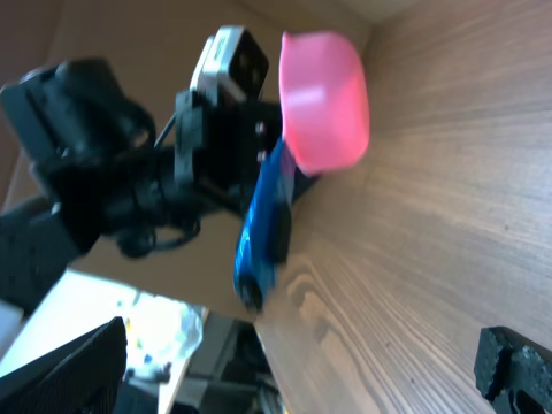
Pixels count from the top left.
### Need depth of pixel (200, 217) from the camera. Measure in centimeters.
26.8 centimeters

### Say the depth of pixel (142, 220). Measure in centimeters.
26.6 centimeters

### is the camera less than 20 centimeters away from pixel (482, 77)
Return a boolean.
false

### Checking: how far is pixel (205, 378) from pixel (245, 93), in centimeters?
247.4 centimeters

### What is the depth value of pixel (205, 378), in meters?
2.412 meters

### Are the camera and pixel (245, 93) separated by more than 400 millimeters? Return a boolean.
false

